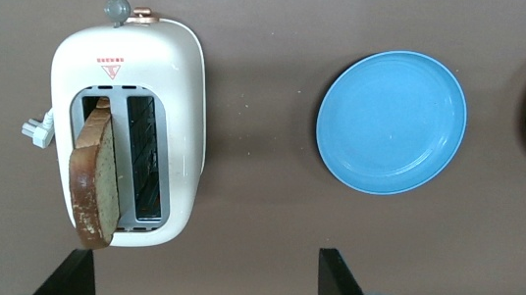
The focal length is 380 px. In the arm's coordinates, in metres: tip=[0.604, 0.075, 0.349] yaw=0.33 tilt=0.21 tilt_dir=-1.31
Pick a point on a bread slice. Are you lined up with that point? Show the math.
Bread slice: pixel (92, 160)
Where the gripper would land: (227, 81)
Error right in the image ≈ -0.101 m
Error up in the image ≈ -0.014 m
Image right, in the arm's axes = (cos(yaw), sin(yaw)) = (cos(0.33), sin(0.33)) = (0.946, 0.324)
Image up, in the arm's axes = (-sin(yaw), cos(yaw)) = (-0.324, 0.946)
Move = error right × image right + error up × image up = -0.101 × (0.946, 0.324) + (-0.014) × (-0.324, 0.946) = (-0.091, -0.046) m
Goal = tip + move = (0.604, 0.075) + (-0.091, -0.046) = (0.513, 0.029) m
Distance to move = √((-0.091)² + (-0.046)²) = 0.102 m
Lined up (within 0.02 m)? 0.102 ≥ 0.02, so no
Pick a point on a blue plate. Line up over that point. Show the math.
Blue plate: pixel (391, 123)
Where the gripper would land: (227, 81)
Error right in the image ≈ 0.223 m
Error up in the image ≈ -0.063 m
Image right, in the arm's axes = (cos(yaw), sin(yaw)) = (cos(0.33), sin(0.33)) = (0.946, 0.324)
Image up, in the arm's axes = (-sin(yaw), cos(yaw)) = (-0.324, 0.946)
Move = error right × image right + error up × image up = 0.223 × (0.946, 0.324) + (-0.063) × (-0.324, 0.946) = (0.231, 0.013) m
Goal = tip + move = (0.604, 0.075) + (0.231, 0.013) = (0.835, 0.088) m
Distance to move = √(0.231² + 0.013²) = 0.231 m
Already lined up (within 0.02 m)? 0.231 ≥ 0.02, so no
